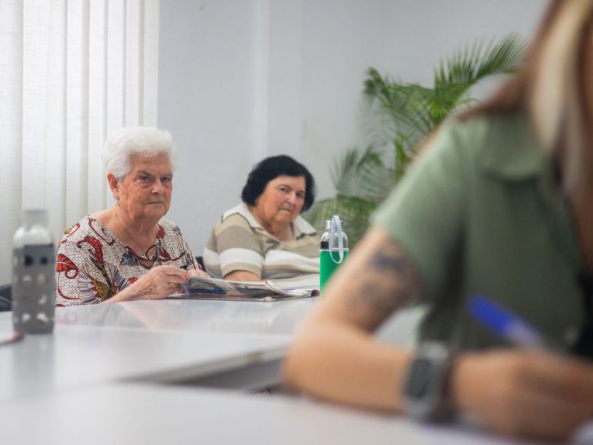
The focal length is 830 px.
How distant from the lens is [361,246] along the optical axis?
3.04 feet

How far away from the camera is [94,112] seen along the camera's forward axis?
14.3ft

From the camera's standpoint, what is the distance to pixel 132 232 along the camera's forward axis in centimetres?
310

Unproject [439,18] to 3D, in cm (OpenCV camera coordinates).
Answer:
(108, -153, 618)

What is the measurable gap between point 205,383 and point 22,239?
497 millimetres

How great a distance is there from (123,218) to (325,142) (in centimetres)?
296

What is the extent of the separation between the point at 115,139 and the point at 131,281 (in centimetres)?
59

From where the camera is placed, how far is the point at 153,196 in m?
3.10

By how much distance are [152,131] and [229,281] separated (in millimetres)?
885

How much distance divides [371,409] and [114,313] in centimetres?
138

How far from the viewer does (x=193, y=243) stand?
16.4 ft

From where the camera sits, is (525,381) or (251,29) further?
(251,29)

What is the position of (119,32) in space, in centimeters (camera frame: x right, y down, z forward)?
(-95, -102, 447)

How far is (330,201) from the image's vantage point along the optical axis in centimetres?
563

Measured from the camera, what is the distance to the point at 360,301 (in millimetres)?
873

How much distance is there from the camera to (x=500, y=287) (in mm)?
930

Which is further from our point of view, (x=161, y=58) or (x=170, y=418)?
(x=161, y=58)

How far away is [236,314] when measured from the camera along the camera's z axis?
2.12 meters

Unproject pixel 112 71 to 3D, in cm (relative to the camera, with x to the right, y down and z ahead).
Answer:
(-98, -80, 446)

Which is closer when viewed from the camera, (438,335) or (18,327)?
(438,335)

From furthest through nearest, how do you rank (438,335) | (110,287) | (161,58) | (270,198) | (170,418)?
(161,58) → (270,198) → (110,287) → (438,335) → (170,418)

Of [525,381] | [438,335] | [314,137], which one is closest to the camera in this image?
[525,381]

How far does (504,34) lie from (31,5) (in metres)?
3.35
